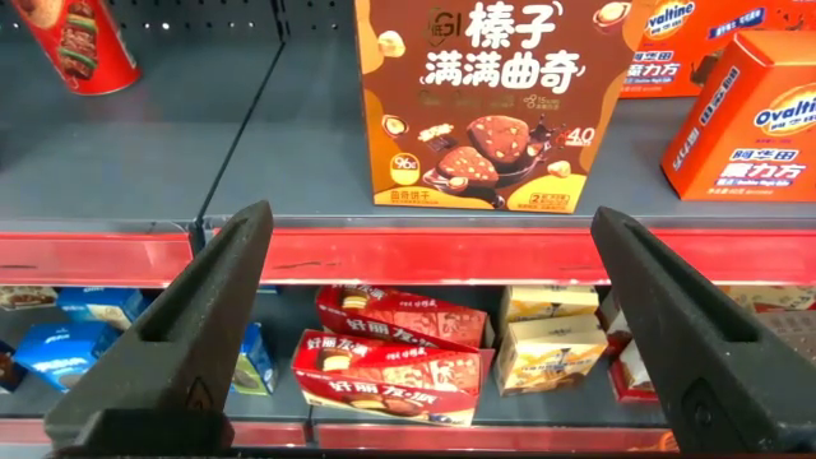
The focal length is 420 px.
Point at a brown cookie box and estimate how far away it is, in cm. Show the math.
Location: (485, 102)
Opposite edges: (365, 107), (613, 107)
Size in the image = 613 - 365 = 248 px
True size ~ 12.9 cm
Depth = focal length * true size / size in the image = 420 * 12.9 / 248 = 21.8 cm
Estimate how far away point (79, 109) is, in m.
0.388
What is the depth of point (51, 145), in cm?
35.2
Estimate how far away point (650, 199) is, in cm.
28.6
